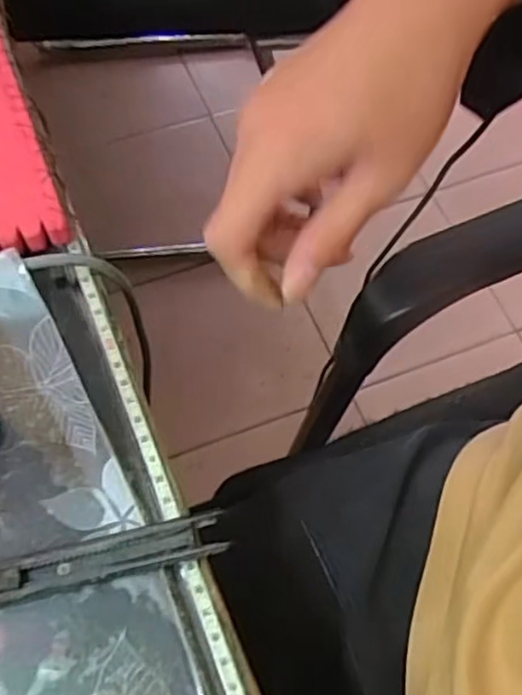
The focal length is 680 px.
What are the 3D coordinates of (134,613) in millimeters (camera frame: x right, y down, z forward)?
(-50, 107, 260)

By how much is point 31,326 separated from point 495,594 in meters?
0.26

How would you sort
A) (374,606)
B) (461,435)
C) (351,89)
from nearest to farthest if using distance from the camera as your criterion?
1. (351,89)
2. (374,606)
3. (461,435)

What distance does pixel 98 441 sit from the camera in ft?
0.96

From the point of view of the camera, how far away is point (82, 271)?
33.7 cm

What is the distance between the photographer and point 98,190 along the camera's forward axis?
1221 millimetres

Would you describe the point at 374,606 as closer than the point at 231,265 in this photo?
No

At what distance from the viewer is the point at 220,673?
0.828 ft

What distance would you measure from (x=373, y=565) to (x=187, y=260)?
0.83 metres

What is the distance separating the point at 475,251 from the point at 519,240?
0.03 metres

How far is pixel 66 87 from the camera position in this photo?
125.1cm

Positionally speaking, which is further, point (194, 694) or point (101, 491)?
point (101, 491)

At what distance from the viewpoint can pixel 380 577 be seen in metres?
0.36

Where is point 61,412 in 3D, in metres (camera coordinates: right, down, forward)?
(-0.088, 0.030, 0.299)

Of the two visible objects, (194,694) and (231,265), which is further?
(231,265)

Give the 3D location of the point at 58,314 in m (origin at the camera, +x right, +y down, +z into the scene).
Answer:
(-0.095, -0.013, 0.325)

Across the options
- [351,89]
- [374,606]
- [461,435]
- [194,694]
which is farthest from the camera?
[461,435]

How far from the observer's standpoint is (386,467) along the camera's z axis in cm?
42.6

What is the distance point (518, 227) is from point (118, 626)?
311 mm

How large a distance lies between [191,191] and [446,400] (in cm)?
81.9

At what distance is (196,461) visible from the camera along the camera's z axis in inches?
38.75

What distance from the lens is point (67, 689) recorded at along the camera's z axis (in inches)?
9.66

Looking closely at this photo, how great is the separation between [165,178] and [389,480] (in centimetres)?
93.8
